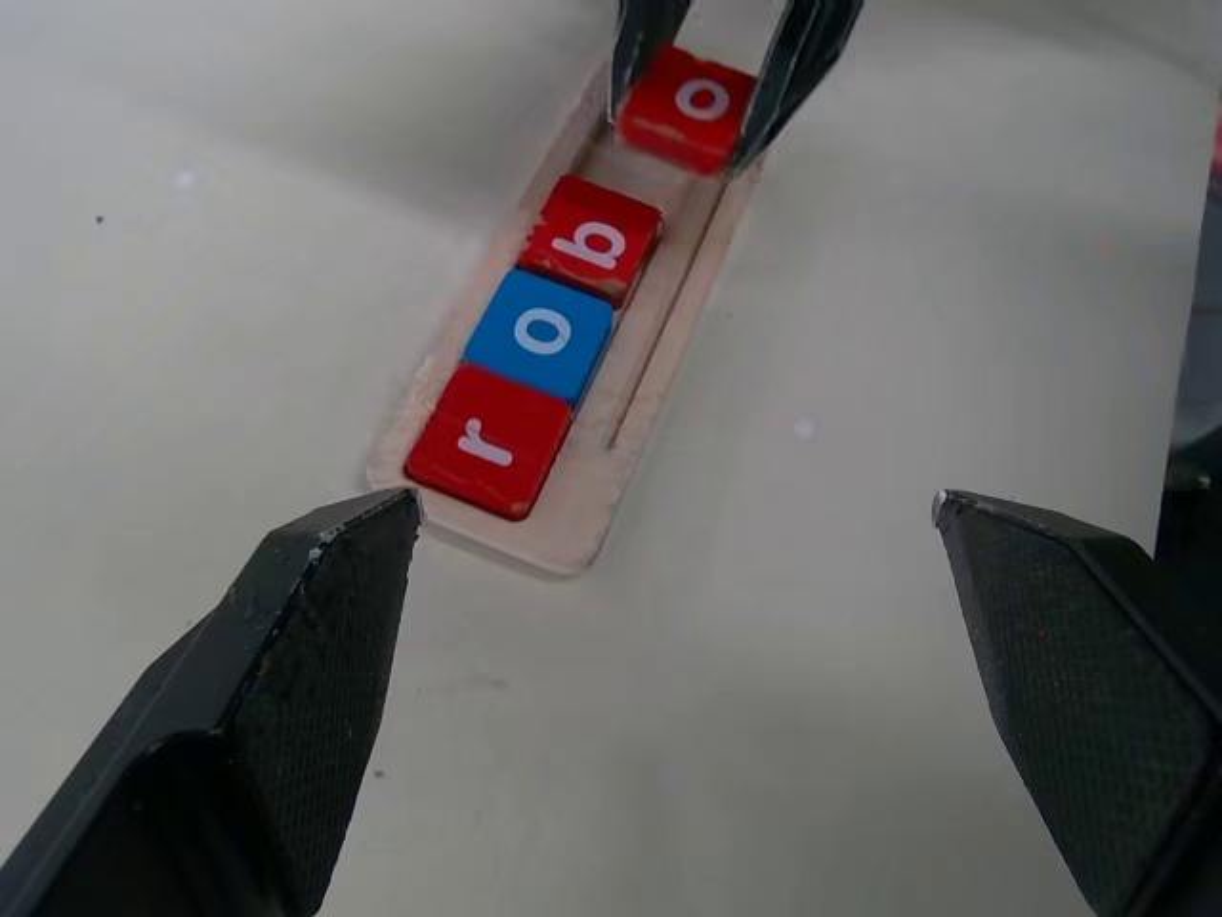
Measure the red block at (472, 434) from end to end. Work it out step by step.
Actual size ≈ 3.0 cm
Endpoints: (430, 417), (550, 466)
Size in pixels = √((550 - 430)² + (466 - 417)²) = 130 px
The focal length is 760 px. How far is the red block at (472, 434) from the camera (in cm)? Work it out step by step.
Distance = focal length × actual size / size in pixels = 760 × 3.0 / 130 = 17.5 cm
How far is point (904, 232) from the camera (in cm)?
21.9
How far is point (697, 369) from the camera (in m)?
0.196
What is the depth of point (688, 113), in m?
0.181
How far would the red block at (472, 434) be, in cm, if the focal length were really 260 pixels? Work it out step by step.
Distance = focal length × actual size / size in pixels = 260 × 3.0 / 130 = 6.0 cm
